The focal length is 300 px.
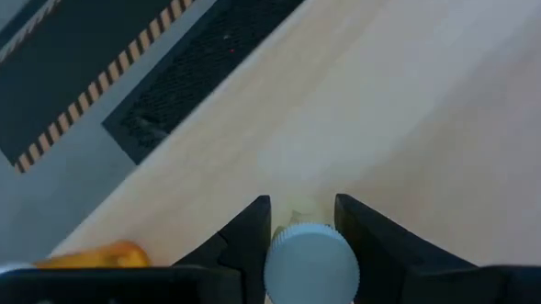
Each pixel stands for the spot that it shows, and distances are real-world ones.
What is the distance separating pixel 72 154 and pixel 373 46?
4.795 feet

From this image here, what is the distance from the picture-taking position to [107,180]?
1258 mm

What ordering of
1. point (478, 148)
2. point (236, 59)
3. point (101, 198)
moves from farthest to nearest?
point (101, 198) > point (236, 59) > point (478, 148)

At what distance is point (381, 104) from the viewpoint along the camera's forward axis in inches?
6.00

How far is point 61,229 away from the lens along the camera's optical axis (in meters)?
1.28

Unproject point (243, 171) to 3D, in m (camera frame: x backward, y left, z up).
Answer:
(-0.161, 0.014, -0.010)

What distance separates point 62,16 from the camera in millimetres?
1347

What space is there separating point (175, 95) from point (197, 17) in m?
0.76

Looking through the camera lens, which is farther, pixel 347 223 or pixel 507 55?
pixel 507 55

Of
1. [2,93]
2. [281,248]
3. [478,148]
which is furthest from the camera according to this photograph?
[2,93]

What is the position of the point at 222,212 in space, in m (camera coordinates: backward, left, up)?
(-0.161, 0.026, -0.033)

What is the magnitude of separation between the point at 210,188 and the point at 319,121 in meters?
0.07

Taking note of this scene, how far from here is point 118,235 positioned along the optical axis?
16.9cm

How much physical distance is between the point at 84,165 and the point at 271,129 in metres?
1.38

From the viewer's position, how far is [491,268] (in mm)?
37

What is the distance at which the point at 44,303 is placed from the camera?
0.04 m

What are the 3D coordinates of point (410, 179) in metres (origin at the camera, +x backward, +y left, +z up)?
(-0.147, -0.070, -0.014)

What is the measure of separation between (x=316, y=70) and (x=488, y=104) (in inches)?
3.41

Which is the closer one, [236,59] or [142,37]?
[236,59]

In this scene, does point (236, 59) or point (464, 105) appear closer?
point (464, 105)

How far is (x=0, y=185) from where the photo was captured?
1.35 m

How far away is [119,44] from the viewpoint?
1290 mm

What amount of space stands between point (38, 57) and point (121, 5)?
17.97 inches
